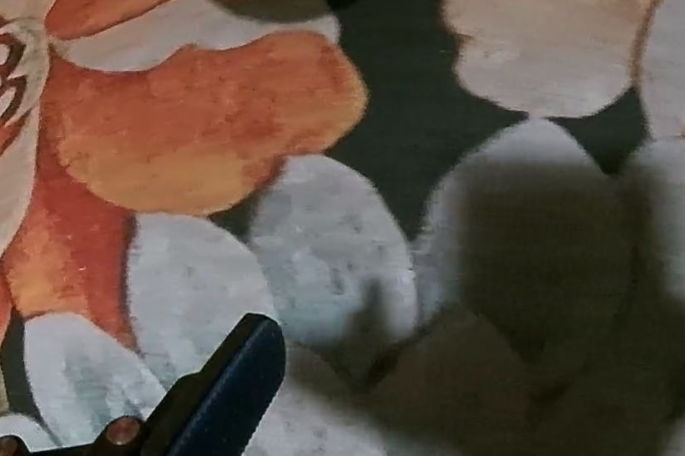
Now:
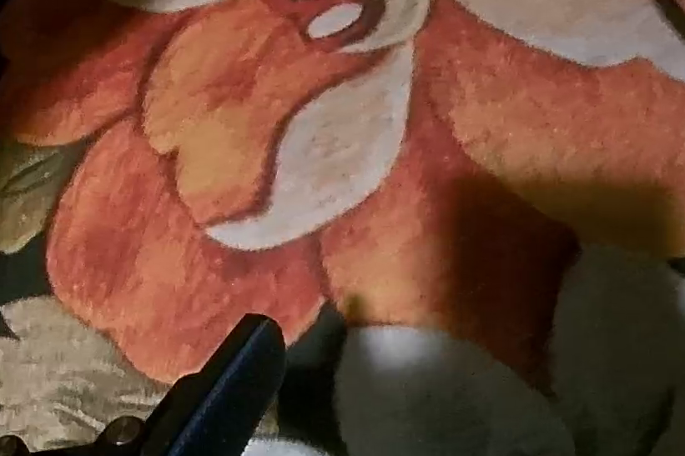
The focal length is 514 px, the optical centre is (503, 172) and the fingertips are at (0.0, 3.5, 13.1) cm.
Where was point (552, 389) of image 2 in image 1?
[138, 346]
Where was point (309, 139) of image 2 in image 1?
out of view
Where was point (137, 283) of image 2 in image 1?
out of view
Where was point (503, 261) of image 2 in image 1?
[92, 248]
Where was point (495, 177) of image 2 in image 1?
[83, 184]
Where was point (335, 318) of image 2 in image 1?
[18, 316]
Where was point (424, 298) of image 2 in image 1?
[55, 288]
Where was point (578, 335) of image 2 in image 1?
[149, 295]
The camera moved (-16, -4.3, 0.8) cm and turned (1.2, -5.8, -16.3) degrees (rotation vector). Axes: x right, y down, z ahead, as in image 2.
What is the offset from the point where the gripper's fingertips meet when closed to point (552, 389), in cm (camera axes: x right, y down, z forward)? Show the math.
Match in image 1: (138, 346)
Lens distortion: too large to triangulate
Estimated depth: about 16.4 cm
Right of the camera: about 1.7 cm
Down from the camera: about 7.4 cm
Offset = (right, down, depth) - fingertips = (1.7, 7.4, 16.4) - (0.0, 3.5, 13.1) = (1.7, 3.9, 3.3) cm
Between the fingers? no
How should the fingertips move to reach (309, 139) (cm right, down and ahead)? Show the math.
Match in image 1: out of view, so can't triangulate
Estimated depth: about 17.5 cm
Right of the camera: about -7.0 cm
Down from the camera: about -1.2 cm
Offset = (right, down, depth) - fingertips = (-7.0, -1.2, 17.5) - (0.0, 3.5, 13.1) = (-7.0, -4.7, 4.4) cm
Between the fingers? no
